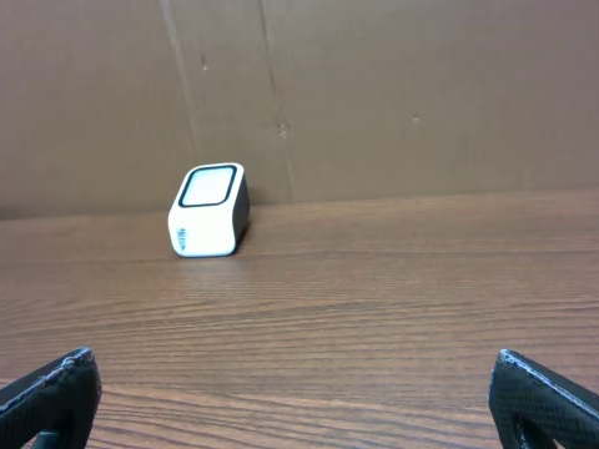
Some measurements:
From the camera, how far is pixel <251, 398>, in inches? Approx. 12.5 in
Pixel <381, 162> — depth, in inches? Approx. 23.8 in
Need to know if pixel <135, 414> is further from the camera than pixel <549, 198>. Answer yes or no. No
